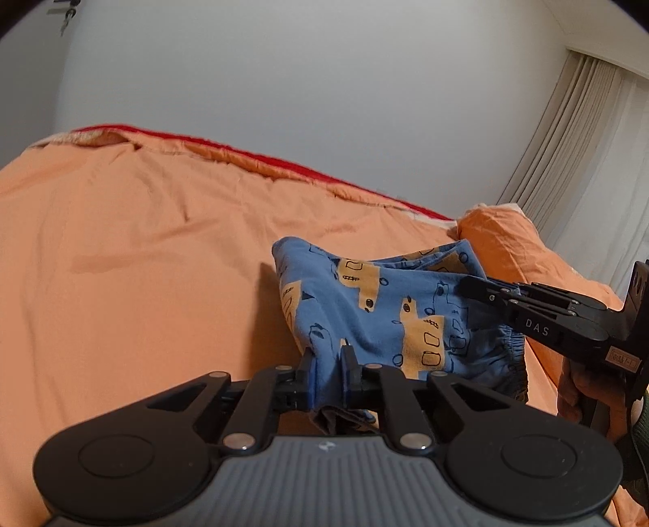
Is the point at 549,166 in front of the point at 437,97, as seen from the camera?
No
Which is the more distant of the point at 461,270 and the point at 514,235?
The point at 514,235
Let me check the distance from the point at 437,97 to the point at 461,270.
Approximately 70 in
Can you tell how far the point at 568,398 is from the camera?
Approximately 8 in
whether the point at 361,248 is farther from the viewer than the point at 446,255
Yes
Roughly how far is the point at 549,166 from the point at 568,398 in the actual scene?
Approximately 99 in
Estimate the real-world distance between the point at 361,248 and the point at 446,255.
Approximately 9 in
